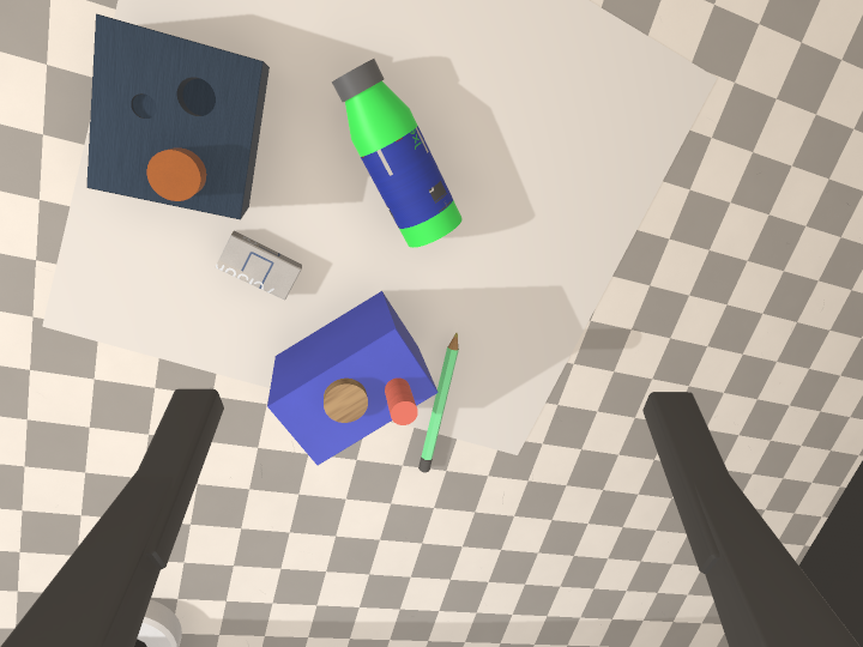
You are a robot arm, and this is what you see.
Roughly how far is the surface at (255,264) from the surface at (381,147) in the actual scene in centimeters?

11.8

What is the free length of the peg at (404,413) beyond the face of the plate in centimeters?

3.1

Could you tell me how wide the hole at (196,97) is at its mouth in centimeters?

2.0

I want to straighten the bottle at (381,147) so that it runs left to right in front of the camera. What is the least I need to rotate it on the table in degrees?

63

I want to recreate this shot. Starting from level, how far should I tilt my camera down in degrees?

66

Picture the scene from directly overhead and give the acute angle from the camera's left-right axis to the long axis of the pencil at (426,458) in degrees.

78

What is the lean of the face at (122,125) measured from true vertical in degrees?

90

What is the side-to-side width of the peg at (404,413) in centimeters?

1.7

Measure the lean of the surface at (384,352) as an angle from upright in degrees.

90

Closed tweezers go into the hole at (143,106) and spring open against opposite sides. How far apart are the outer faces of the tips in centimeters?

1.3

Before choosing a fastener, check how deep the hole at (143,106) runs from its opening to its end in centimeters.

0.3

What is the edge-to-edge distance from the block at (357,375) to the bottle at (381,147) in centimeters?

4.2

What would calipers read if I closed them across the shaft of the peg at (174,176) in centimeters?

2.7

